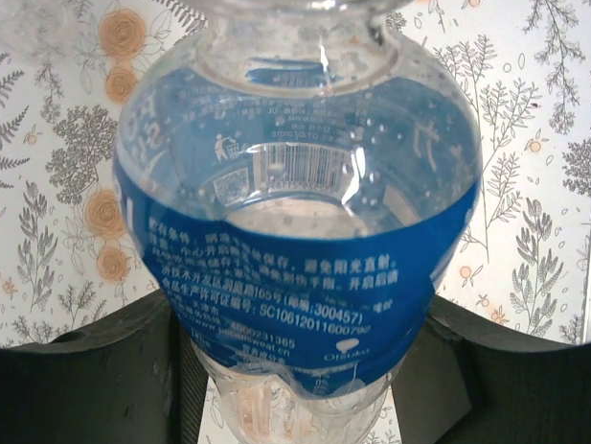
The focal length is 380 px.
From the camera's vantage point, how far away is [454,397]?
71 mm

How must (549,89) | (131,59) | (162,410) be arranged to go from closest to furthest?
(162,410), (549,89), (131,59)

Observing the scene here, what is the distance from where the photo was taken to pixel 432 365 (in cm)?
8.3

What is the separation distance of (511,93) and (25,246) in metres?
0.413

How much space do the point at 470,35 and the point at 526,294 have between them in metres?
0.200

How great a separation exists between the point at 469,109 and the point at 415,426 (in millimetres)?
248

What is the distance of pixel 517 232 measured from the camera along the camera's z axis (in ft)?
0.929

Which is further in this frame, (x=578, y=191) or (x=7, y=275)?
(x=7, y=275)

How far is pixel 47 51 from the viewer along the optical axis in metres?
0.308

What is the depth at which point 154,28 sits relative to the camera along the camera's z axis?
0.982 ft

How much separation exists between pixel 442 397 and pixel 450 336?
0.044 ft

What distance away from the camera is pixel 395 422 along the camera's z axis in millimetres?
298

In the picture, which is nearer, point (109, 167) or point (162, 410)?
point (162, 410)

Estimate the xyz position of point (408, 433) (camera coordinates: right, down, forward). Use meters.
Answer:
(0.032, 0.059, 0.105)

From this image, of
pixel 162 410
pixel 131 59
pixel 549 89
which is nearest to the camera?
pixel 162 410

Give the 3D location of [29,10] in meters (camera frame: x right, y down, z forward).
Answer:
(-0.221, -0.176, 0.307)

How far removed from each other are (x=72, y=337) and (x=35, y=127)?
1.016 ft

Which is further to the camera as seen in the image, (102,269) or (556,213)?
(102,269)

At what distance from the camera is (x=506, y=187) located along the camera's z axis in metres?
0.282

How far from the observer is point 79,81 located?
1.006 ft

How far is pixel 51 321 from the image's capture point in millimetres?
318

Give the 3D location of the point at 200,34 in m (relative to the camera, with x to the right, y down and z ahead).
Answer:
(-0.075, -0.148, 0.293)

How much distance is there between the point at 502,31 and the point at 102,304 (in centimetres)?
38.3
